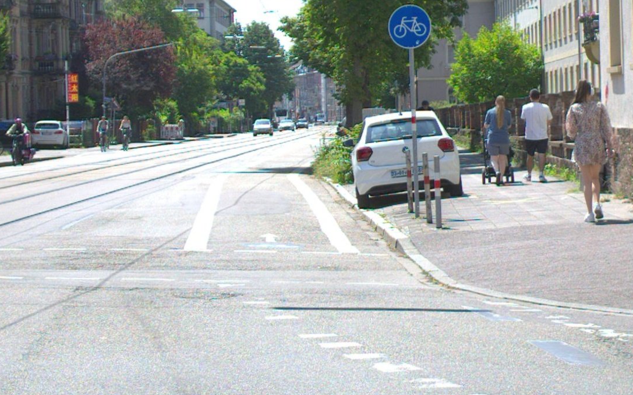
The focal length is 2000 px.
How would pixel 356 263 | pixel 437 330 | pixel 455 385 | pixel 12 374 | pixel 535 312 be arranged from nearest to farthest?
pixel 455 385
pixel 12 374
pixel 437 330
pixel 535 312
pixel 356 263

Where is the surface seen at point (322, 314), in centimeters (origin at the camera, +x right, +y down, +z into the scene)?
(5, 89, 1528)

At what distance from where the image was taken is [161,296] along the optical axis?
54.7 feet

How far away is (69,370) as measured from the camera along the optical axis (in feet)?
38.7

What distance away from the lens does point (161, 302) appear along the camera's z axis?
53.2 ft

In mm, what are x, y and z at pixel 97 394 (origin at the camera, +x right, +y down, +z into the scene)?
(-1159, 1035, 10655)

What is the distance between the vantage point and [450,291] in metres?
17.6

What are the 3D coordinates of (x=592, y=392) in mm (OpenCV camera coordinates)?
(1455, 1024, 10514)

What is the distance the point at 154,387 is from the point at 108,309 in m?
4.69

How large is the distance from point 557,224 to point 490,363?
1214cm

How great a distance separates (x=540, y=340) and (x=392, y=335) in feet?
3.29

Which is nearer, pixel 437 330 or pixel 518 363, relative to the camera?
pixel 518 363

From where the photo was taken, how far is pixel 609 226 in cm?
2315

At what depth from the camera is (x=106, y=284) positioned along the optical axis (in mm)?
17912

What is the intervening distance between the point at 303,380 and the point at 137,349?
1893 mm

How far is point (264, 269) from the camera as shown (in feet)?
64.5

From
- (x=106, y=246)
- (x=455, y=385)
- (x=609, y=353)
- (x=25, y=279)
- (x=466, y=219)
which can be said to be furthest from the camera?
(x=466, y=219)

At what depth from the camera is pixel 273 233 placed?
25.5m

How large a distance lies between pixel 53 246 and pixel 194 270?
3.84 meters

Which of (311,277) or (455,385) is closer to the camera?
(455,385)

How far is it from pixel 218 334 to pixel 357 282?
4804mm

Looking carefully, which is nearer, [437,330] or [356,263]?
[437,330]

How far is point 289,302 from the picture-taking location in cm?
1626
